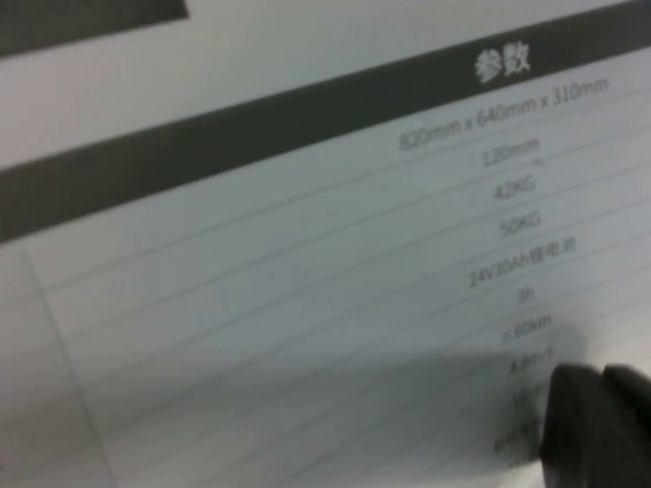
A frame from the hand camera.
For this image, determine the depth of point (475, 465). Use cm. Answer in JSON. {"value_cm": 11.3}
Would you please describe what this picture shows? A blurry, tilted close-up shows a pale printed sheet with a table of specifications in Chinese and metric units, with a shadow and a dark object at the lower right.
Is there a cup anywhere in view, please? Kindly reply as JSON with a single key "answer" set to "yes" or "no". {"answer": "no"}
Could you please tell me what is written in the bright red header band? The band is dark grey, reading 参数.
